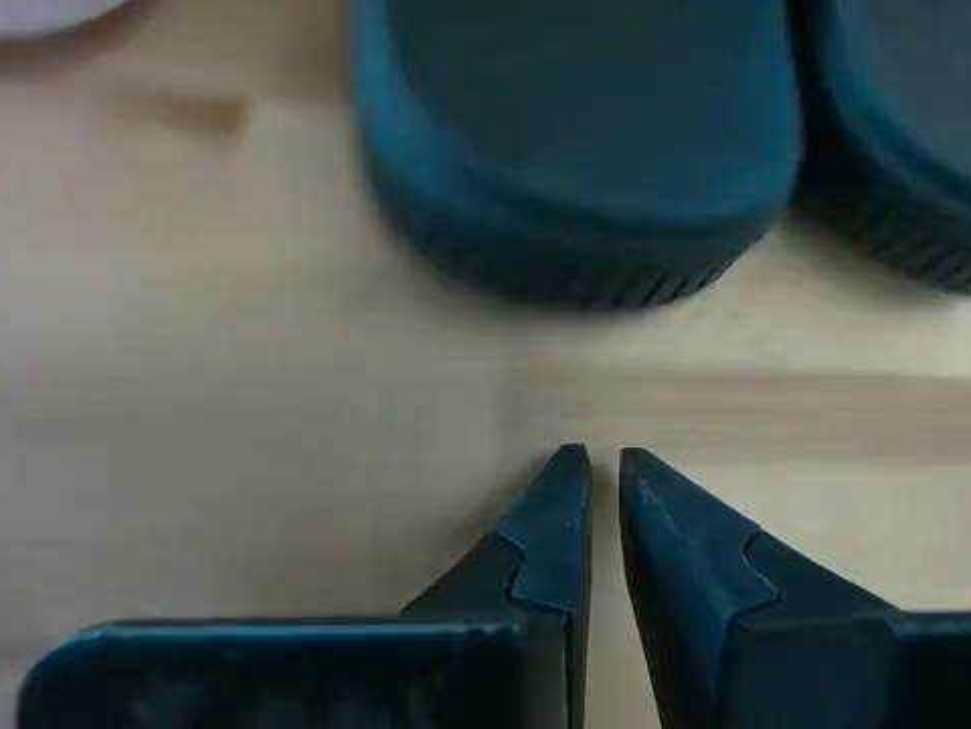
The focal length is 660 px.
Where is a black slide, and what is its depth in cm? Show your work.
Pixel: (585, 134)
Edges: (367, 153), (800, 153)
Apparent size = 800 − 367 = 433 px
Actual size ≈ 7.1 cm
Depth = focal length × actual size / apparent size = 660 × 7.1 / 433 = 10.8 cm
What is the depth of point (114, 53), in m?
0.105
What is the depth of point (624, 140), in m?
0.101
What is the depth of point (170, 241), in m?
0.100
